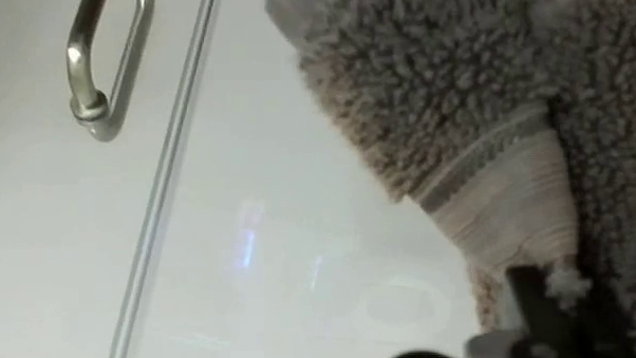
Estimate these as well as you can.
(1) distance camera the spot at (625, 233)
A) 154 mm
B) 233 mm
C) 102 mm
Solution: A
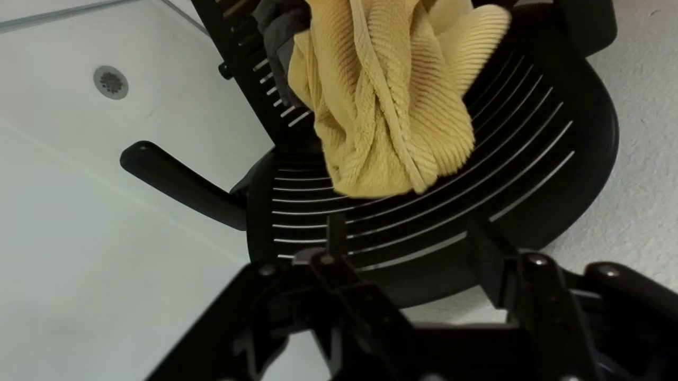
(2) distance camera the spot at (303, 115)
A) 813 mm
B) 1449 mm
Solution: A
